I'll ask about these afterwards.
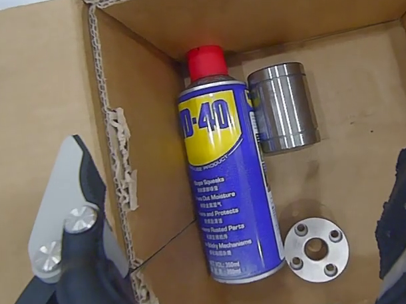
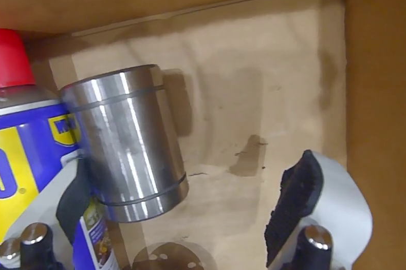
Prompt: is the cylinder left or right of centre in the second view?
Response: Left.

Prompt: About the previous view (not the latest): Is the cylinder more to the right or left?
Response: Right.

